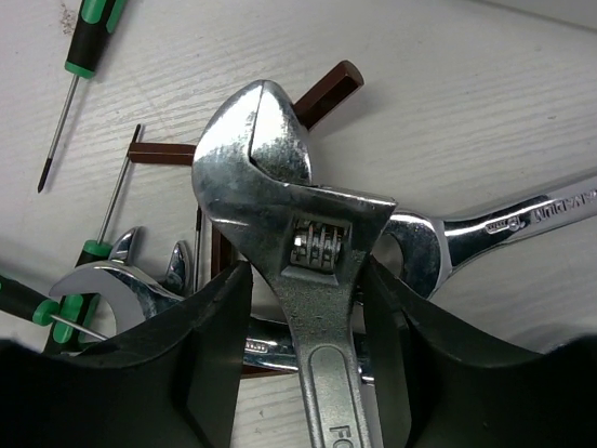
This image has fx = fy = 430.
If I'm looking through this camera, how far away is the silver open-end wrench @ <548, 209>?
a) 15.5 cm b) 25.9 cm
a) 15.5 cm

Give me the depth of pixel <249, 163>.
a) 28.7 cm b) 13.2 cm c) 6.1 cm d) 62.1 cm
b) 13.2 cm

How much distance separates the camera from the green-and-black screwdriver @ <93, 20>?
a) 8.6 cm b) 15.2 cm
b) 15.2 cm

